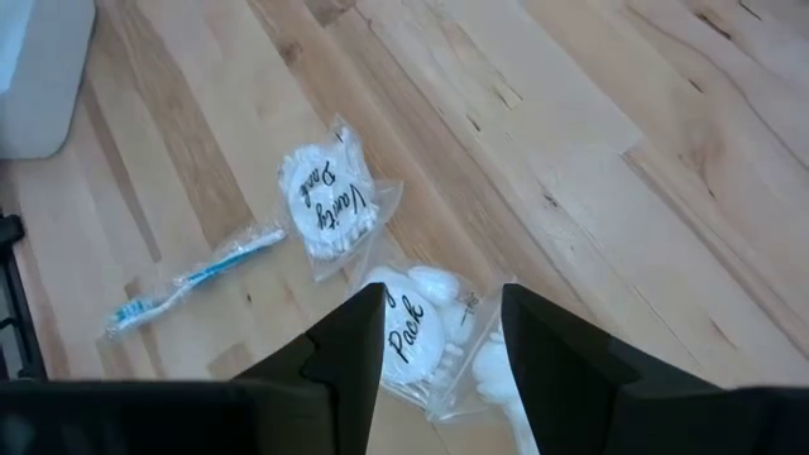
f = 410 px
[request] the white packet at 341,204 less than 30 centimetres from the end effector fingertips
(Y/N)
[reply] Y
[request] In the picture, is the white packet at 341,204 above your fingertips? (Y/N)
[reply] Y
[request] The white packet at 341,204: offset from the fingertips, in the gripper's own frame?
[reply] 5.4 centimetres left, 2.6 centimetres down, 17.1 centimetres forward
